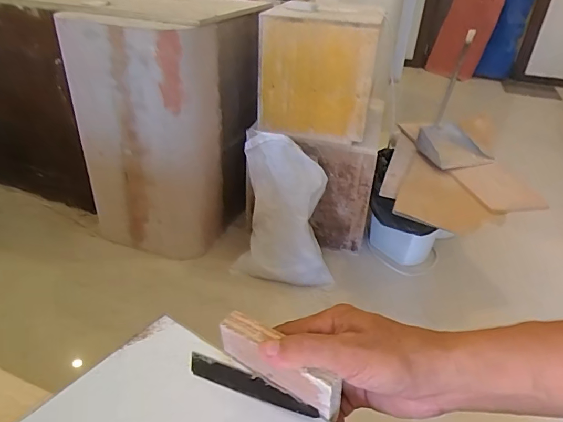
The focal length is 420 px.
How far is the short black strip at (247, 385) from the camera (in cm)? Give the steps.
Edges: (190, 362), (318, 411)
True size ≈ 9.6 cm
Apparent size = √((318 − 190)² + (411 − 362)²) = 137 px
Depth = focal length × true size ÷ apparent size = 420 × 9.6 ÷ 137 = 29.4 cm
